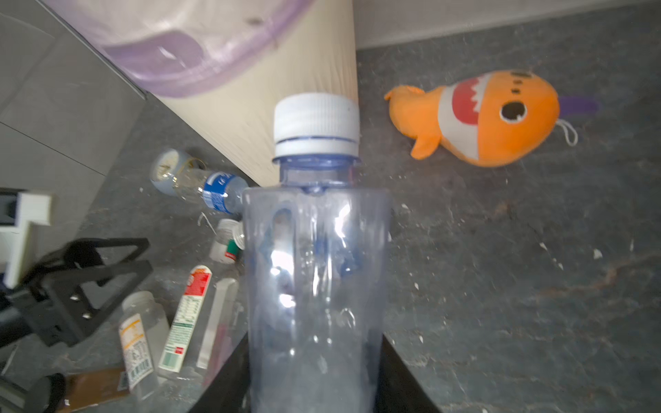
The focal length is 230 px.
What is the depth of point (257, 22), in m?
0.160
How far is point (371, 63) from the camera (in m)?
0.471
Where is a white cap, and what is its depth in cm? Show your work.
Position in the image: (317, 119)
Edge pixels: (274, 125), (359, 124)
Size in pixels = sqrt((359 - 274)^2 + (125 - 124)^2) = 85 px
Actual size: about 2.8 cm
Depth = focal length * actual size / size in pixels = 230 * 2.8 / 85 = 7.6 cm
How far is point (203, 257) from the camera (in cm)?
40.8
